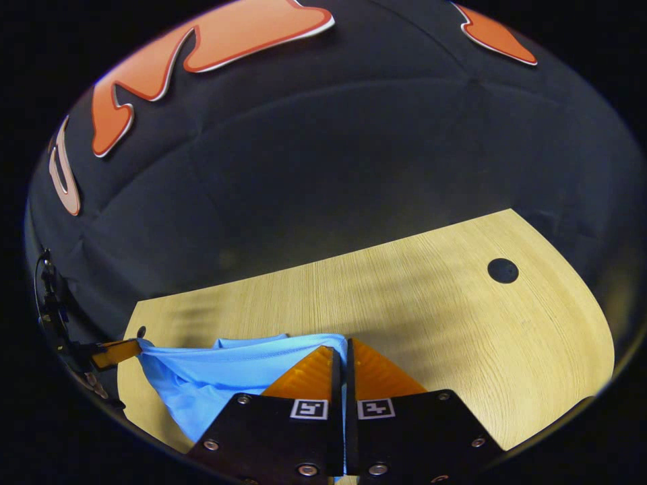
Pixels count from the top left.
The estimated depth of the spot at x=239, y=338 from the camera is 30.8 cm.
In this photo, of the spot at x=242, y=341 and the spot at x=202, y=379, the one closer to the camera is the spot at x=202, y=379.
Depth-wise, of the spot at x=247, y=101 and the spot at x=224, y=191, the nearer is the spot at x=247, y=101.
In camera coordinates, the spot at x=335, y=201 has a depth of 28.1 cm.
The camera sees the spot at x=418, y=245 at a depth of 34.2 cm.
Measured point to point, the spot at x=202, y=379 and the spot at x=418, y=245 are 41.2 cm apart.
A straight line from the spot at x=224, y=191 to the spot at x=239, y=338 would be 25.8 cm long.
